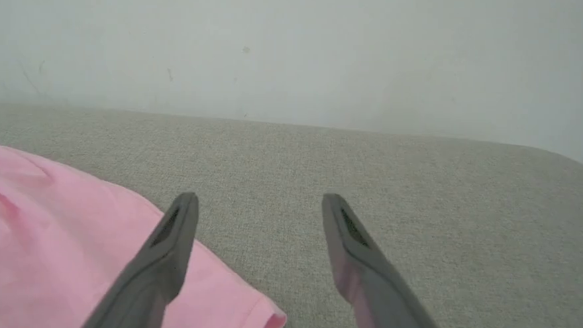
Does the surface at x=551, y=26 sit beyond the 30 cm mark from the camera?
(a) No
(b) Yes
(b) Yes
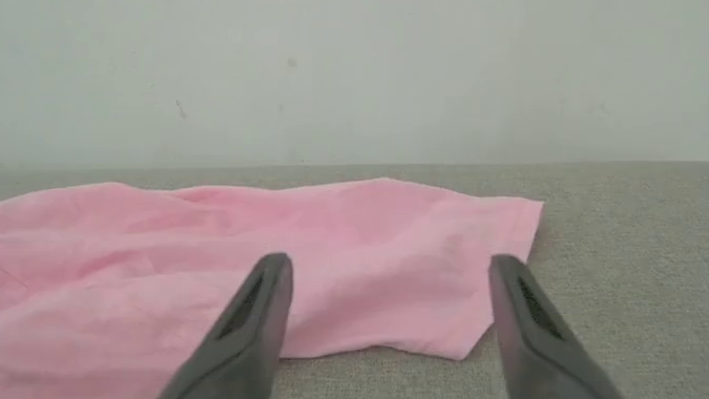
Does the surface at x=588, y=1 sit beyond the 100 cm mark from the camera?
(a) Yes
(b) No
(b) No
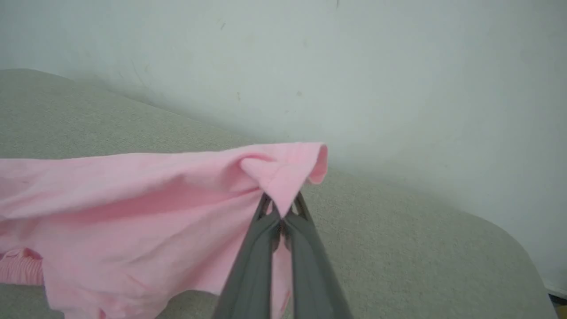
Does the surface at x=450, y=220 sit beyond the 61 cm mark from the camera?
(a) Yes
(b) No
(b) No
